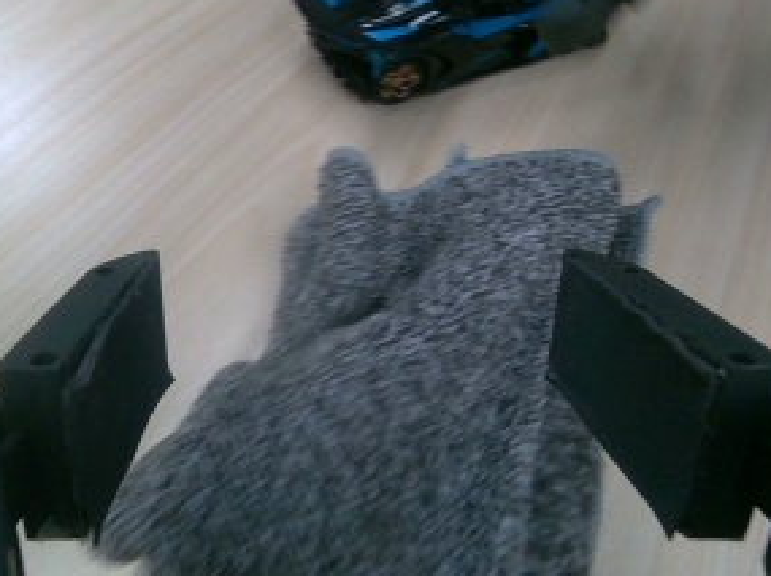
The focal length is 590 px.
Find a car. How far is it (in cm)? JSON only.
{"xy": [420, 25], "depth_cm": 23.7}
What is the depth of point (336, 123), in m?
0.244
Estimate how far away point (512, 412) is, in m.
0.149
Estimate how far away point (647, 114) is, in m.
0.248
